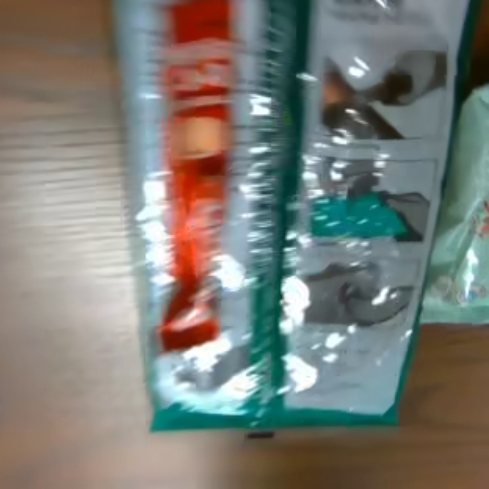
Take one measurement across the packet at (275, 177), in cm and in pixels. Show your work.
True size ~ 13.4 cm
Edge pixels: (127, 177), (442, 177)
Apparent size = 442 - 127 = 315 px
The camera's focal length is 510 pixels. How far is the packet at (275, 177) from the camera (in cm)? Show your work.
Distance from the camera = focal length * true size / apparent size = 510 * 13.4 / 315 = 21.7 cm
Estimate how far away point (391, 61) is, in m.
0.194
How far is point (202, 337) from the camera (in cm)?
24.0
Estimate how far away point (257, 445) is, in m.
0.313
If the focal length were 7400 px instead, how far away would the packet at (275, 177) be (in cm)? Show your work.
Distance from the camera = focal length * true size / apparent size = 7400 * 13.4 / 315 = 314.8 cm
